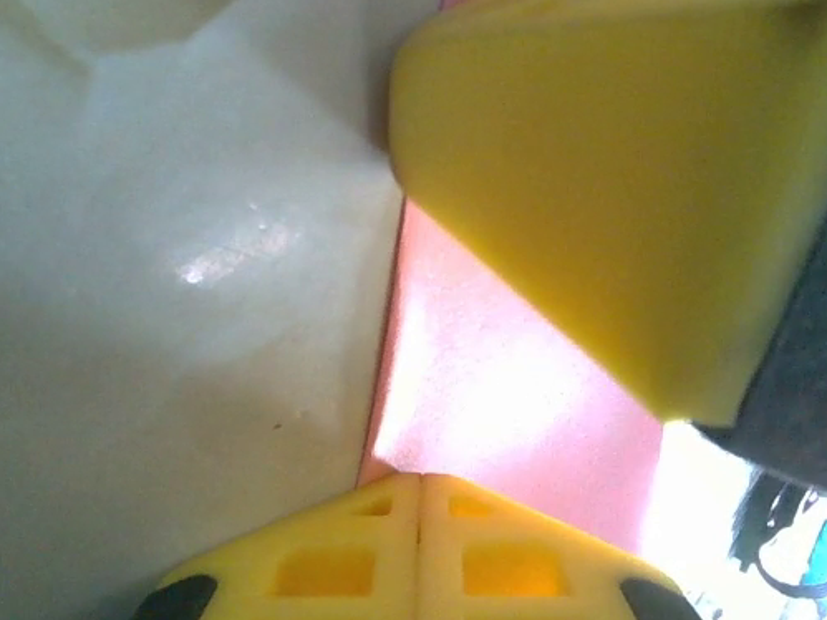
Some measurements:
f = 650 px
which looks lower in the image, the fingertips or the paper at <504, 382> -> the fingertips
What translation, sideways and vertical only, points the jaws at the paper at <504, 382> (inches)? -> right 0.5 inches; up 0.5 inches
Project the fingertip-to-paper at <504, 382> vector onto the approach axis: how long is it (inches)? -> 0.5 inches
